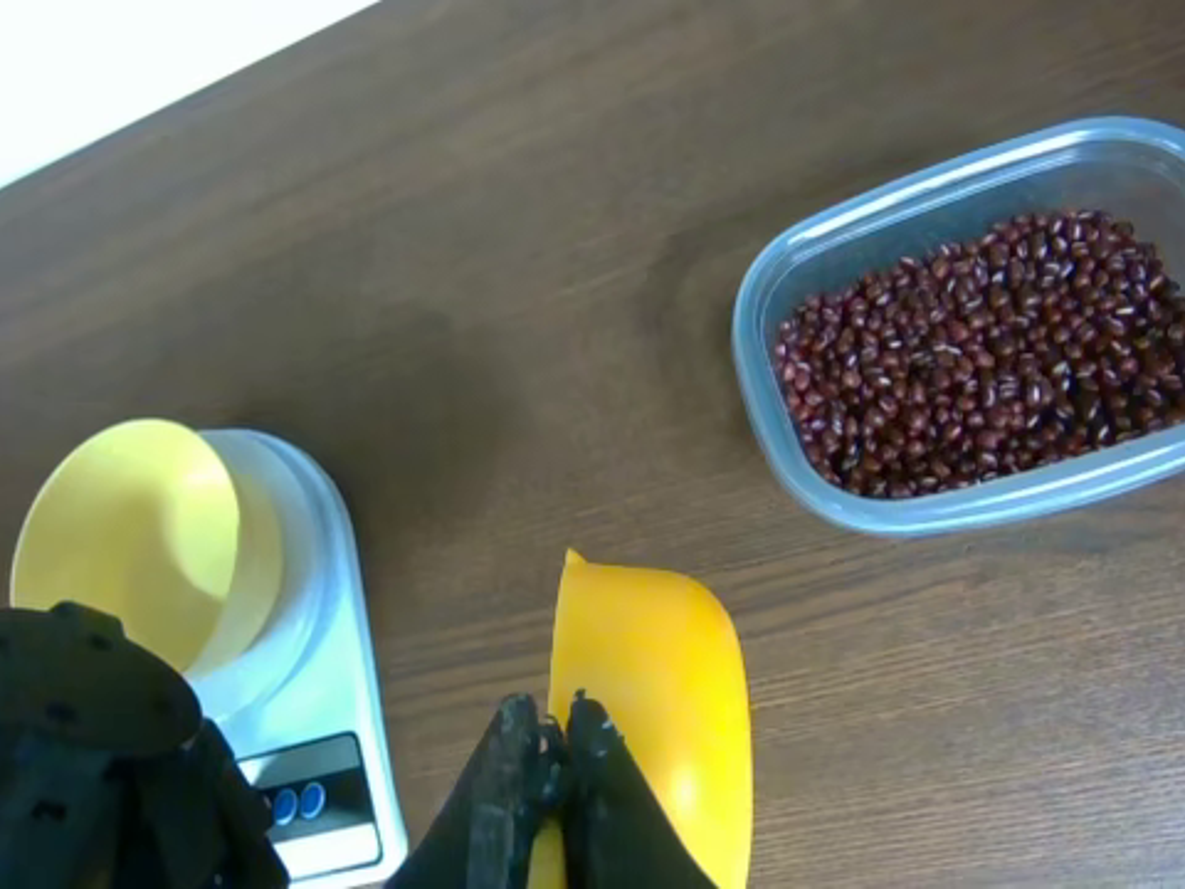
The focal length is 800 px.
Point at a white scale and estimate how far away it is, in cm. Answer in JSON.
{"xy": [290, 702], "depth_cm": 35.6}
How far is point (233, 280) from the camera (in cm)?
46.9
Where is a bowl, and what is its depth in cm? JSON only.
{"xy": [1119, 164], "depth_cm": 26.7}
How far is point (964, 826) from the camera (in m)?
0.284
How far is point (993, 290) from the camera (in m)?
0.290
